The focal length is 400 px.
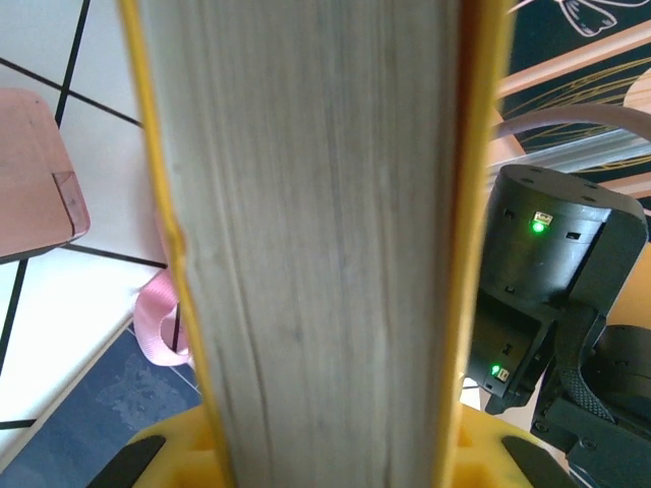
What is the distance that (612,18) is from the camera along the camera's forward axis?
19.03 inches

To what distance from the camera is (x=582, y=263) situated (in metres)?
0.191

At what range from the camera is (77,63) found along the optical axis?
265 millimetres

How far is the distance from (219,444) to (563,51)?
650 millimetres

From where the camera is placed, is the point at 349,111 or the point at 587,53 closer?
the point at 349,111

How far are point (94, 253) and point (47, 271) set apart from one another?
29 millimetres

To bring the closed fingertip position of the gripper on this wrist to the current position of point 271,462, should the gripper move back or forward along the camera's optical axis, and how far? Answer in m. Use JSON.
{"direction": "back", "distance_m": 0.037}

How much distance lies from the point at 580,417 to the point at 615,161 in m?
0.712

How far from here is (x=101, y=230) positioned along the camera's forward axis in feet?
0.855

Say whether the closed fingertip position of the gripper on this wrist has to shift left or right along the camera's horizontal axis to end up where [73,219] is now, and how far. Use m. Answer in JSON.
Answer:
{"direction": "left", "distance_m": 0.126}

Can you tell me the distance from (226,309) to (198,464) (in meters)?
0.024

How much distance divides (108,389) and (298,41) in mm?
258

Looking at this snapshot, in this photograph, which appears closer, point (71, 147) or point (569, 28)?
point (71, 147)

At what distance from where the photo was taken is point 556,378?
19.8 centimetres

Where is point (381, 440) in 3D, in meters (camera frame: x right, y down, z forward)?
(0.008, 0.028, 0.058)

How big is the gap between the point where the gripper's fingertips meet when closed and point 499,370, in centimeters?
15.8

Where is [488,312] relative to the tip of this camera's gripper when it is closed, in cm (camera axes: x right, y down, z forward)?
(8.9, 0.2, 12.6)

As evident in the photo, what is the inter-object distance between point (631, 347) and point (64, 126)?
0.355m

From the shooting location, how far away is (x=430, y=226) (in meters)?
0.051

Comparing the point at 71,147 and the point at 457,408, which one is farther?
the point at 71,147

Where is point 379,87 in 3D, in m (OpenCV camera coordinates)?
(0.007, -0.019, 0.047)

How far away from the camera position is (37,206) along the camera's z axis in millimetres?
187

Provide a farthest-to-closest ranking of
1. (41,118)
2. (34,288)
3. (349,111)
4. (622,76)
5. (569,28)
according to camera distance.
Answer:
(622,76) > (569,28) > (34,288) > (41,118) > (349,111)

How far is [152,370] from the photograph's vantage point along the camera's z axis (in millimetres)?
265

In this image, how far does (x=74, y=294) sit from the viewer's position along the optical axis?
24.3 cm

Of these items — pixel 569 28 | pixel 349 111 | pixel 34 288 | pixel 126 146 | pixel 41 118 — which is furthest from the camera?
pixel 569 28

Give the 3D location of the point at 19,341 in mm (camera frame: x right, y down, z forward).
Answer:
(-166, 52, 218)
